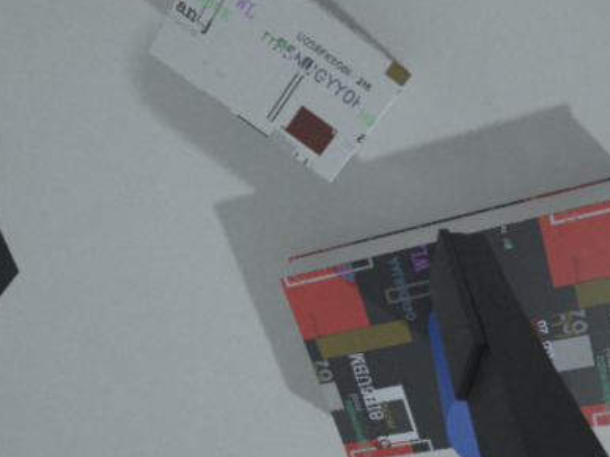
Prompt: Give me the range from the camera to the box at (x=277, y=57). In cm, please. Answer in a sentence.
Response: The z-distance from the camera to the box at (x=277, y=57) is 18.2 centimeters.

Prompt: How much is the distance from the box at (x=277, y=57) to the book at (x=560, y=275) (cm)? Answer in a sentence.
Response: Taking depth into account, the box at (x=277, y=57) and the book at (x=560, y=275) are 18.1 centimeters apart.

Prompt: closer to camera: pixel (x=135, y=310) or the book at (x=560, y=275)? Answer in a sentence.
Response: Of pixel (x=135, y=310) and the book at (x=560, y=275), nearest the camera position is the book at (x=560, y=275).

Prompt: Guess how far pixel (x=285, y=332) is from the lens. In cm, please. Answer in a sentence.
Response: The camera's distance to pixel (x=285, y=332) comes out to 31.4 centimeters.

Prompt: Check which of pixel (x=252, y=0) and pixel (x=205, y=101) is farther from the camera. Answer in a sentence.
Response: Given pixel (x=252, y=0) and pixel (x=205, y=101), the farther one from the lens is pixel (x=205, y=101).

Prompt: How much more distant than pixel (x=529, y=43) is pixel (x=191, y=181) (cm)? Answer in a sentence.
Response: Relative to the camera, pixel (x=191, y=181) is deeper than pixel (x=529, y=43) by 5.8 centimeters.

Prompt: Tell me how far it is between pixel (x=252, y=0) and pixel (x=529, y=43). In cm, please. Answer in a sentence.
Response: Taking depth into account, pixel (x=252, y=0) and pixel (x=529, y=43) are 14.3 centimeters apart.

Prompt: Please report the distance between the lens and pixel (x=374, y=236). In cm, please. Answer in a sentence.
Response: The range from the camera to pixel (x=374, y=236) is 27.8 centimeters.

